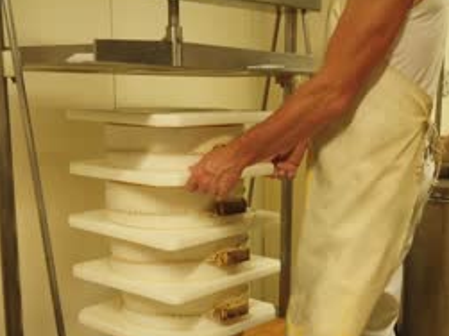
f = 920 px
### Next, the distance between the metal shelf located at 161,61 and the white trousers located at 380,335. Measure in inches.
40.7 in

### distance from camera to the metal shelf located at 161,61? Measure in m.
2.368 m

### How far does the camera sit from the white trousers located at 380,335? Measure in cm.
272.0 cm

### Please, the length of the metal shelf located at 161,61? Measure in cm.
76.2 cm

